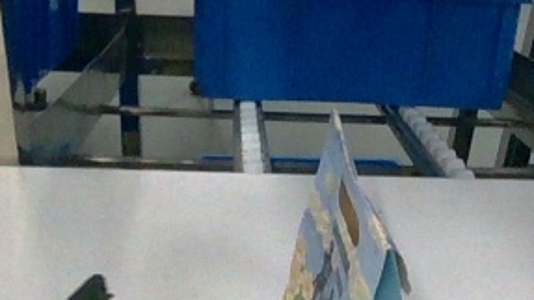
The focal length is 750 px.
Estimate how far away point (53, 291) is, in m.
0.503
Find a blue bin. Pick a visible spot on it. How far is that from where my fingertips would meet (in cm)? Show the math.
Where the fingertips would meet: pixel (322, 298), depth ≈ 10.1 cm
Blue bin: pixel (283, 32), depth ≈ 102.1 cm
Forward = object depth - fingertip depth = 102.1 - 10.1 = 92.0 cm
Right of the fingertips ≈ 2.9 cm
Down from the fingertips ≈ -15.7 cm
Distance = √(forward² + right² + down²) = √(92.0² + 2.9² + (-15.7)²) = 93.4 cm
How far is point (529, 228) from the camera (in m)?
0.591
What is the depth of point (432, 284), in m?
0.524
